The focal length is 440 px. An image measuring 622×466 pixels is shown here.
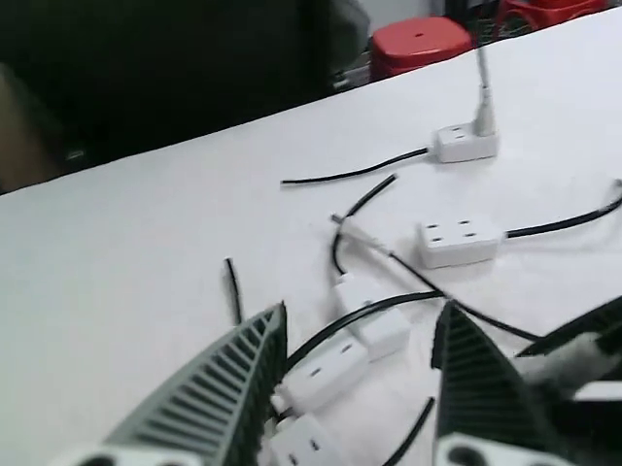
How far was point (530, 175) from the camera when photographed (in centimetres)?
30.0

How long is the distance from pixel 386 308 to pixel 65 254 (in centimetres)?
22.7

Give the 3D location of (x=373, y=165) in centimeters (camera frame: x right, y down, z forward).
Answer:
(5.3, -4.6, 32.6)

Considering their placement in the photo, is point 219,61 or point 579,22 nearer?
point 579,22

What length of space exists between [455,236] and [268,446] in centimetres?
15.3

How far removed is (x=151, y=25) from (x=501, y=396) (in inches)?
19.06

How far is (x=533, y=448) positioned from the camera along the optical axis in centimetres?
7.4

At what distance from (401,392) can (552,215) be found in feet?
0.49

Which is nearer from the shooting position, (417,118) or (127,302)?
(127,302)

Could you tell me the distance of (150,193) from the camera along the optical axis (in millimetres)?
338

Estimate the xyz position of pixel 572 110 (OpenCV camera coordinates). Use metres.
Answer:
(0.206, -0.090, 0.337)

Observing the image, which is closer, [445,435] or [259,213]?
[445,435]

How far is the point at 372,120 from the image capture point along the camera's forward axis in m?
0.36

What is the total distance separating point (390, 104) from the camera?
0.37 m

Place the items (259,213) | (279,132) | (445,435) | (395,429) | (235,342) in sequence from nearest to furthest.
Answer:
(445,435)
(235,342)
(395,429)
(259,213)
(279,132)

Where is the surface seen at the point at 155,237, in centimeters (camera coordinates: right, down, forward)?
(-10.1, 0.6, 30.7)

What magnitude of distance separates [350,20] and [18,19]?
14.48 inches

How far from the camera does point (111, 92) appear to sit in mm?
496

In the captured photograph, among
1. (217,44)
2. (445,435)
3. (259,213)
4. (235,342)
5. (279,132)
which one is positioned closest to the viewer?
(445,435)

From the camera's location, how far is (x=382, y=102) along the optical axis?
1.227 feet

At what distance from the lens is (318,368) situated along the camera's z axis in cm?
22.4

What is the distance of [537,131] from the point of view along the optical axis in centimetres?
32.7

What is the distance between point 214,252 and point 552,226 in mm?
211
